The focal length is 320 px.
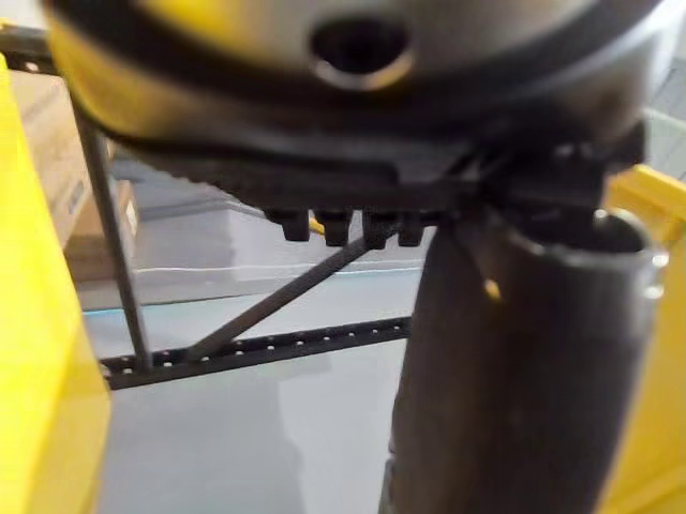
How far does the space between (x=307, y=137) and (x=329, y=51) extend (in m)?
0.01

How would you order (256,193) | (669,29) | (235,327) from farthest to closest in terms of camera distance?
(235,327)
(256,193)
(669,29)

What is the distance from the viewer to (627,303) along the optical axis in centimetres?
4.0

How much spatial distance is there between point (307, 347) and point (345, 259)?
225mm

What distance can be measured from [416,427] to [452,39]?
66 mm

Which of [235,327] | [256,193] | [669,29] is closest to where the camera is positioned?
[669,29]

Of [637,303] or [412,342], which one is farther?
[412,342]

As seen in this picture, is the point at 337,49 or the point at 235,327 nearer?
the point at 337,49

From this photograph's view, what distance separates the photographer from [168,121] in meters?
0.05

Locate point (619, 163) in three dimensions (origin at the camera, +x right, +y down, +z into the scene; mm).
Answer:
(39, -17, 47)

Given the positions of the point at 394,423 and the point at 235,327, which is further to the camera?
the point at 235,327

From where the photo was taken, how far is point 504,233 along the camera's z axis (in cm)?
4.7

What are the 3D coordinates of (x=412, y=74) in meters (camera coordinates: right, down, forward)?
(0.007, -0.027, 0.043)

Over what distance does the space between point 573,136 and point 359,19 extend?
34 millimetres

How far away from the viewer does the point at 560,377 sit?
4.5 centimetres

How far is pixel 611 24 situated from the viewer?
0.124 ft

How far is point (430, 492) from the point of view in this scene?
0.213ft

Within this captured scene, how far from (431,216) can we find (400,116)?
3.0 cm

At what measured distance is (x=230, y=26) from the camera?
0.04 m

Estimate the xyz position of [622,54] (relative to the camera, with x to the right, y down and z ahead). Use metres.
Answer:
(0.033, -0.028, 0.039)

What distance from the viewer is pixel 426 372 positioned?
0.200 ft

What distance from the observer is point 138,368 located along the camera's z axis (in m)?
0.56

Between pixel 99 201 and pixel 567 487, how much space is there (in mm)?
466
